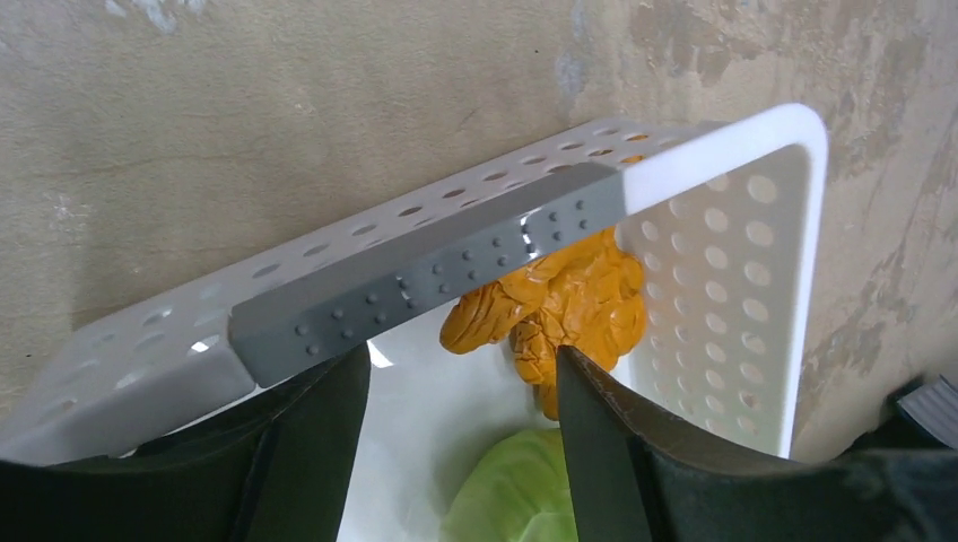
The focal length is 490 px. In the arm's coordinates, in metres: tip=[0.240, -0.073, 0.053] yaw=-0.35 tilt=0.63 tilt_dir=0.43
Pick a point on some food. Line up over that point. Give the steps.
Food: pixel (567, 302)
Spot straight below the gripper: (444, 334)
Offset right in the picture: about 0.054 m
Offset up in the picture: about -0.003 m
Picture right, in the arm's axes = (cos(yaw), sin(yaw)) = (cos(-0.35), sin(-0.35)) = (0.939, -0.343)
Picture up, in the arm's axes = (-sin(yaw), cos(yaw)) = (0.343, 0.939)
Move = offset right * picture right + offset up * picture up = 0.054 * (0.939, -0.343) + (-0.003) * (0.343, 0.939) = (0.050, -0.021) m
New position = tip + move = (0.240, -0.073) + (0.050, -0.021) = (0.290, -0.094) m
Distance to move = sqrt(0.050^2 + (-0.021)^2) = 0.054 m
Lined up before the move (within 0.02 m)? 0.054 >= 0.02, so no
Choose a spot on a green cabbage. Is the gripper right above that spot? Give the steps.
Green cabbage: pixel (510, 507)
Spot straight below the gripper: (444, 334)
Offset right in the picture: about 0.019 m
Offset up in the picture: about -0.072 m
Picture right, in the arm's axes = (cos(yaw), sin(yaw)) = (cos(-0.35), sin(-0.35)) = (0.939, -0.343)
Picture up, in the arm's axes = (-sin(yaw), cos(yaw)) = (0.343, 0.939)
Move = offset right * picture right + offset up * picture up = 0.019 * (0.939, -0.343) + (-0.072) * (0.343, 0.939) = (-0.007, -0.074) m
New position = tip + move = (0.240, -0.073) + (-0.007, -0.074) = (0.233, -0.147) m
Distance to move = sqrt((-0.007)^2 + (-0.074)^2) = 0.074 m
Lined up (within 0.02 m)? 0.074 >= 0.02, so no
